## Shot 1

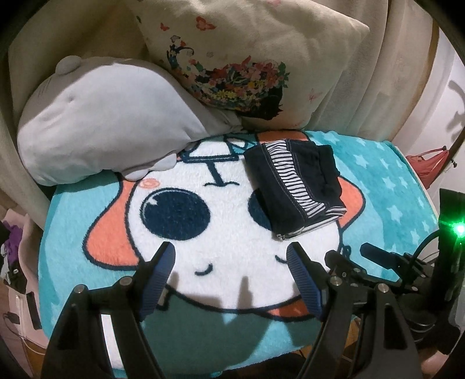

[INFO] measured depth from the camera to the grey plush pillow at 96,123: 18 centimetres
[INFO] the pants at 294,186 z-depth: 25 centimetres
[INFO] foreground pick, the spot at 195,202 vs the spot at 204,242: The spot at 204,242
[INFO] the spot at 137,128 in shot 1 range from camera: 22 centimetres
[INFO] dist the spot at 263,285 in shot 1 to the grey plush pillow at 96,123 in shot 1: 31 centimetres
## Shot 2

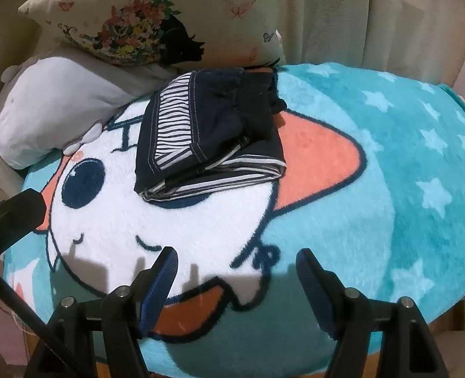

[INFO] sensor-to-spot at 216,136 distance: 19 centimetres
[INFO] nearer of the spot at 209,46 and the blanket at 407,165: The blanket at 407,165
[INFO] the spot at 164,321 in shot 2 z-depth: 15 centimetres
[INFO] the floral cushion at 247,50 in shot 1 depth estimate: 18 centimetres
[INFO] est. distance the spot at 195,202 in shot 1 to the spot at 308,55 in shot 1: 29 centimetres
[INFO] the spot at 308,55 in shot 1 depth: 19 centimetres
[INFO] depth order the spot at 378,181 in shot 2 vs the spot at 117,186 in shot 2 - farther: The spot at 117,186 in shot 2
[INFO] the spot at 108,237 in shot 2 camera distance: 19 centimetres
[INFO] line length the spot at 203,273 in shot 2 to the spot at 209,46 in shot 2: 29 centimetres
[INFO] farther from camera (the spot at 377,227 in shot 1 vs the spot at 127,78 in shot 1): The spot at 377,227 in shot 1
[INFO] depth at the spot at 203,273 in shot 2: 16 centimetres
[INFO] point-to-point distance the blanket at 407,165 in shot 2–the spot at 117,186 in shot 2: 36 centimetres
